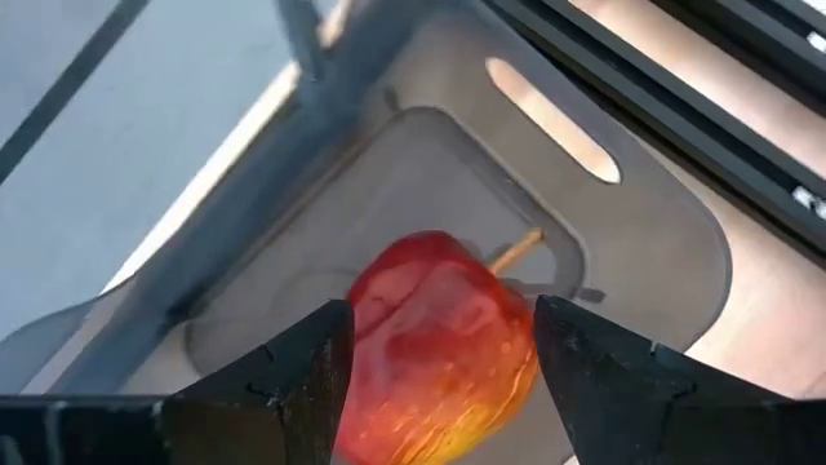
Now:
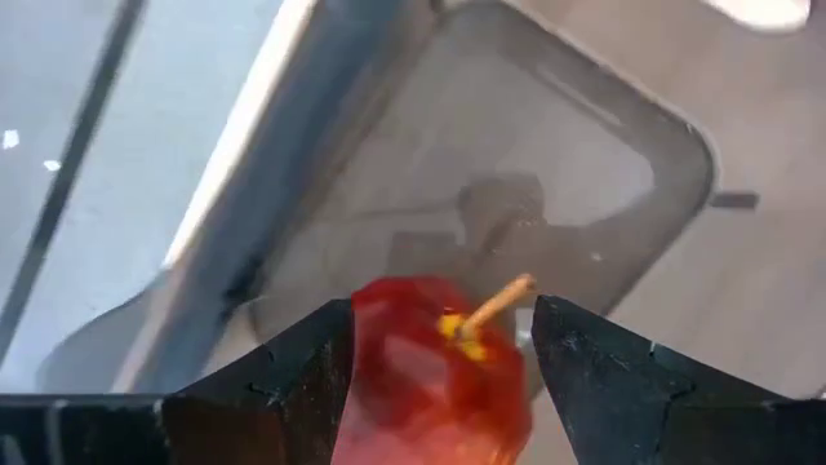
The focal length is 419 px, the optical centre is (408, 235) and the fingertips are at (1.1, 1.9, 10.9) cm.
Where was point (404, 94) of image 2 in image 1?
[357, 168]
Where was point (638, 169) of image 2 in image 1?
[539, 258]
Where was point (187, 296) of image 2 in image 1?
[130, 309]
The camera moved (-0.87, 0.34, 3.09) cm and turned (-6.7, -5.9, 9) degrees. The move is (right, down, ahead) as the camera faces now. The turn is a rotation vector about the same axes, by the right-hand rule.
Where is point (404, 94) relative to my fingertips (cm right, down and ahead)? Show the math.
In image 1: (357, 168)
Lens distortion: small
Without the rotation = (357, 168) rotated by (6.7, 5.9, -9) degrees = (386, 123)
Shift in y = 123 − 94 = 29 px
Pixels from centre = 123 − 235 = -112 px
Depth = (focal length × move down − pixels from centre × move ahead) / shift = (419 × 0.34 − (-112) × 3.09) / 29 = (142.46 − (-346.08)) / 29 = 488.54 / 29 = 16.8 cm
Right of the camera = (x − centre x) × depth / focal length = (404 − 408) × 16.8 / 419 = -0.2 cm
Down from the camera = (y − centre y) × depth / focal length = (94 − 235) × 16.8 / 419 = -5.7 cm
From the fingertips = (right, down, depth) − fingertips = (-0.2, -5.7, 16.8) − (1.1, 1.9, 10.9) = (-1.3, -7.6, 5.9) cm
Between the fingers? no
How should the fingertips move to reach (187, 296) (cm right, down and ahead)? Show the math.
In image 1: (130, 309)
Lens distortion: small, but there's too little parallax to triangulate reliably
Depth by eye ≈ 20.3 cm
Right of the camera = (x − centre x) × depth / focal length = (187 − 408) × 20.3 / 419 = -10.7 cm
Down from the camera = (y − centre y) × depth / focal length = (296 − 235) × 20.3 / 419 = 3.0 cm
From the fingertips = (right, down, depth) − fingertips = (-10.7, 3.0, 20.3) − (1.1, 1.9, 10.9) = (-11.8, 1.1, 9.4) cm
Between the fingers? no
